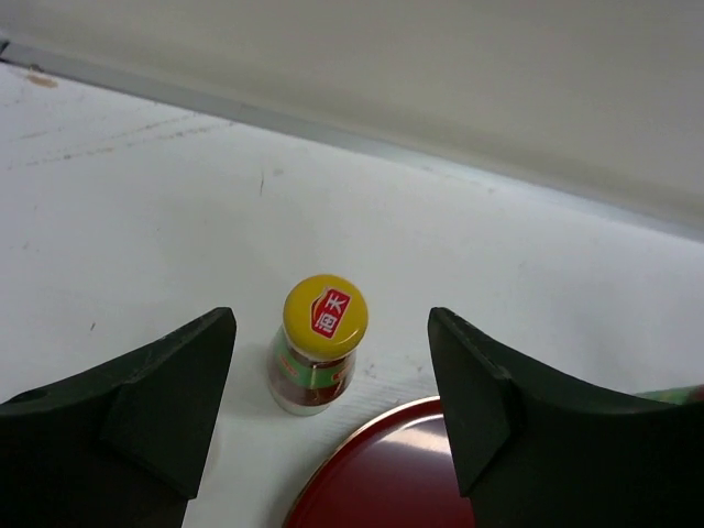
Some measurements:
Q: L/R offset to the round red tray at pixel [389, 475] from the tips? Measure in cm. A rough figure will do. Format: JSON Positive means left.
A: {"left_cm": -4}
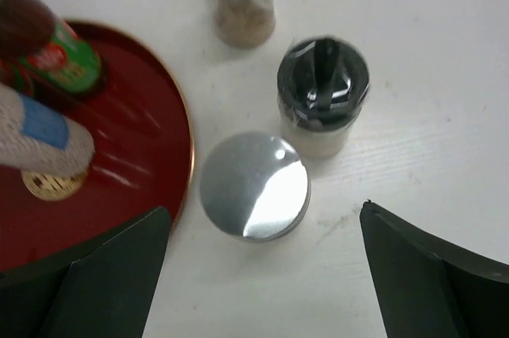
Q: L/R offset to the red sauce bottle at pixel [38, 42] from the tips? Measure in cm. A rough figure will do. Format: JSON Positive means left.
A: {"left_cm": 18}
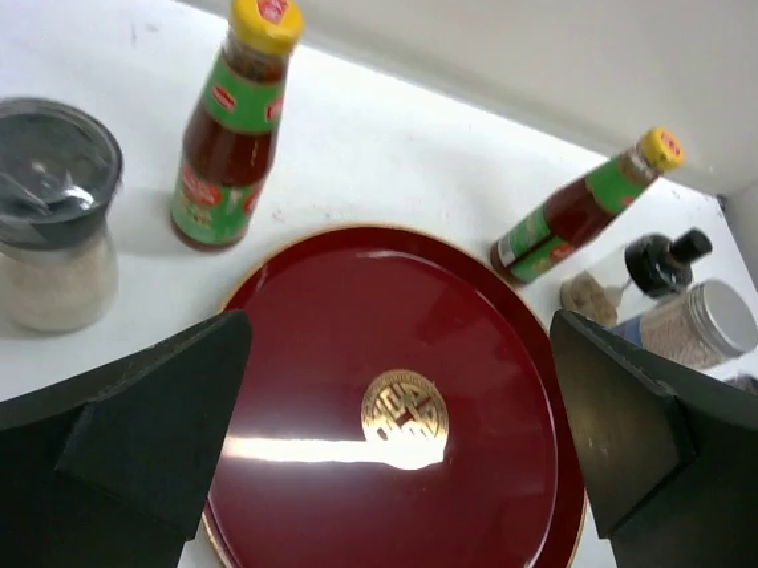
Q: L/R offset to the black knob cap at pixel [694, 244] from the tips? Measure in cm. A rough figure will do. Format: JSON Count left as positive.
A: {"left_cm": -23}
